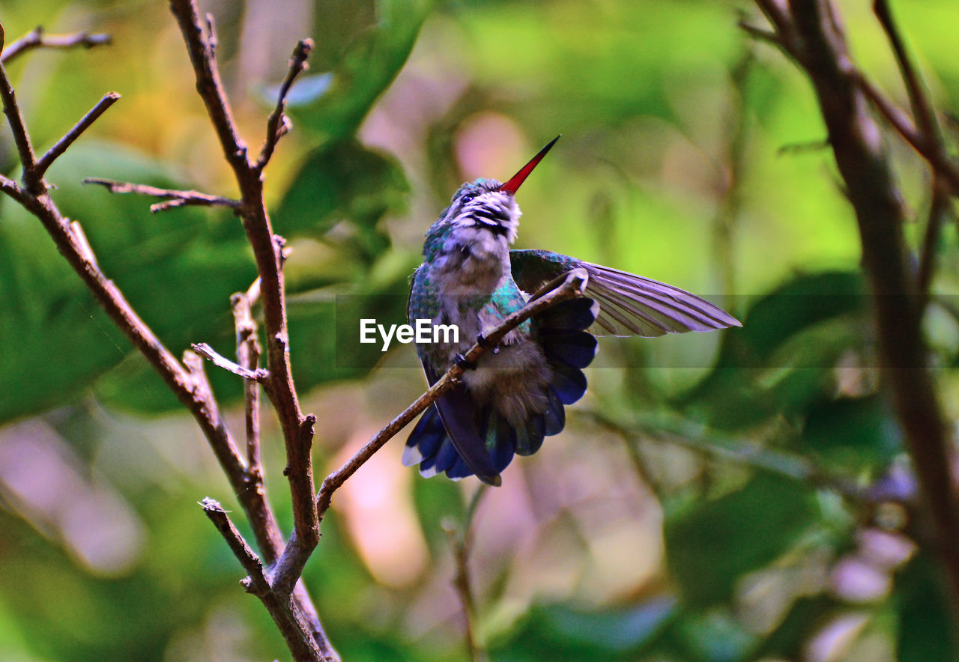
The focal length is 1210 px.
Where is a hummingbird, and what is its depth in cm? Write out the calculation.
Pixel: (527, 352)
Edge pixels: (420, 472), (558, 136)
Size in the image = √((558 − 420)² + (472 − 136)²) = 363 px
Physical size ≈ 7.4 cm
Depth = focal length × physical size ÷ size in the image = 1210 × 7.4 ÷ 363 = 24.7 cm
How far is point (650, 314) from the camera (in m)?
0.239
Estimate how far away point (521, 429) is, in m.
0.243
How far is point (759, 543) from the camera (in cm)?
33.9
